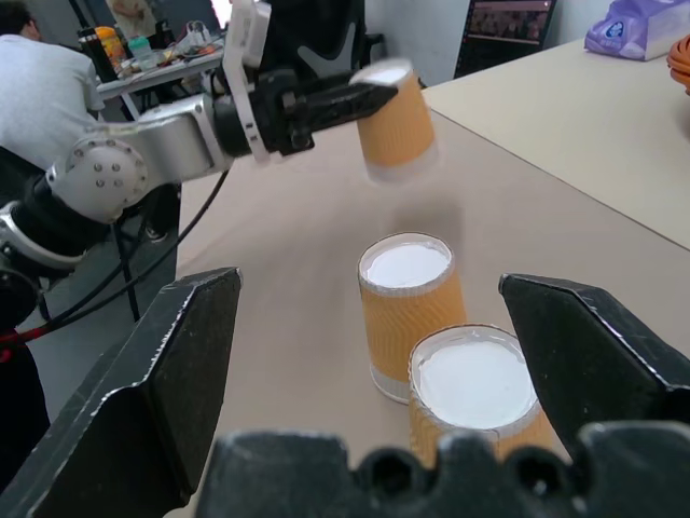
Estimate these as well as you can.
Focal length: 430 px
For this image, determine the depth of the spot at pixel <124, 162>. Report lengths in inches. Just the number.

12.5

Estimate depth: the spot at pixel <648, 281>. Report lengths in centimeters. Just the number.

29.5

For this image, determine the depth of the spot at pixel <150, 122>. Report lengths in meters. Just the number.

0.322

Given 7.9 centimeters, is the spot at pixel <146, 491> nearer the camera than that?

yes

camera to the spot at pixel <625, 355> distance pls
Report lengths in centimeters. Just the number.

6.3

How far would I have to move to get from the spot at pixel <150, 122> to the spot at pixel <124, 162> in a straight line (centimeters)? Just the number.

3.6

